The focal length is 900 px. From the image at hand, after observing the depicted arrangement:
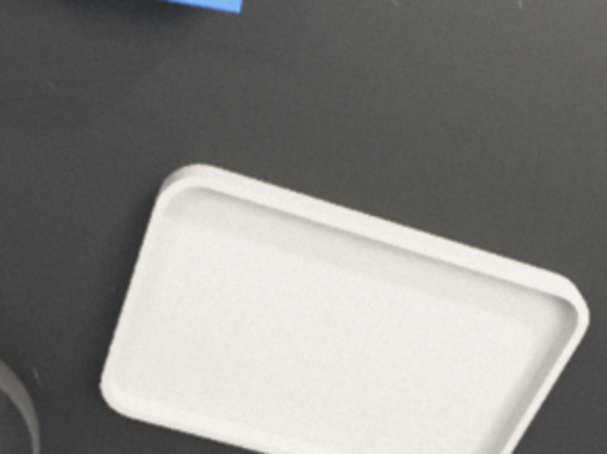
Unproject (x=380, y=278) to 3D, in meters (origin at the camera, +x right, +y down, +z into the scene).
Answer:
(0.041, 0.027, 0.480)

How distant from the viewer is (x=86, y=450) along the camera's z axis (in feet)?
1.723

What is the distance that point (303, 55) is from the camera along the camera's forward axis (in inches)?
16.91

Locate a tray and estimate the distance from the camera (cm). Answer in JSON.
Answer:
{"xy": [334, 336], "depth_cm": 49.5}

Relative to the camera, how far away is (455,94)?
0.442 meters

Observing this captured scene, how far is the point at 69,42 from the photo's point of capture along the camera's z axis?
42.1 centimetres

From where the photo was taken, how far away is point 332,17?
1.387 feet

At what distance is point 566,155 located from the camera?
1.504 feet

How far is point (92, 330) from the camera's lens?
0.489 metres

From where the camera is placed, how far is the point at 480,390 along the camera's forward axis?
515mm
